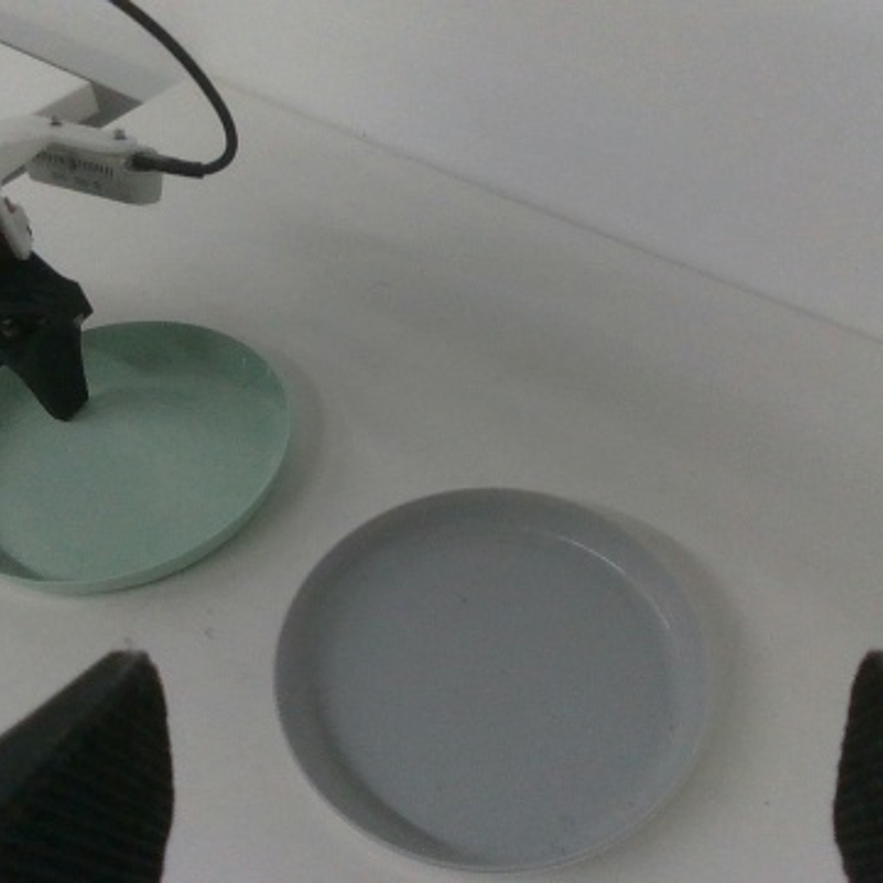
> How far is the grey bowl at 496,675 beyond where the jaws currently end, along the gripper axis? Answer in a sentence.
Along the tool axis, the grey bowl at 496,675 sits beyond the tool tip by 323 millimeters.
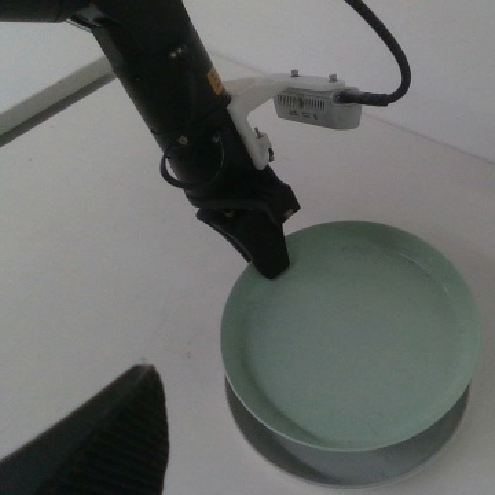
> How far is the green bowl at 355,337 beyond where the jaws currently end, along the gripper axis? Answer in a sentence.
Along the tool axis, the green bowl at 355,337 sits beyond the tool tip by 313 millimeters.
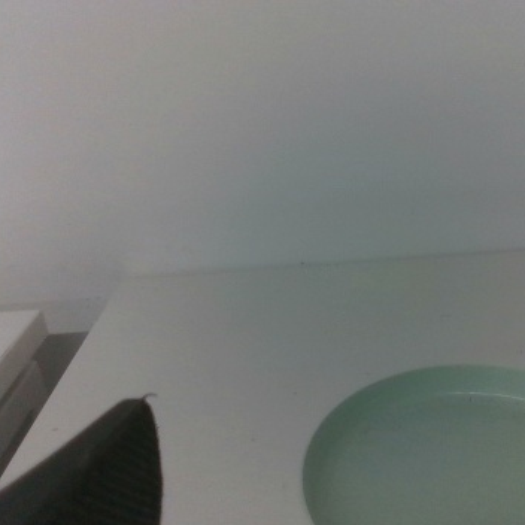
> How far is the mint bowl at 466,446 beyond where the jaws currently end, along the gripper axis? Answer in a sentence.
Along the tool axis, the mint bowl at 466,446 sits beyond the tool tip by 238 millimeters.
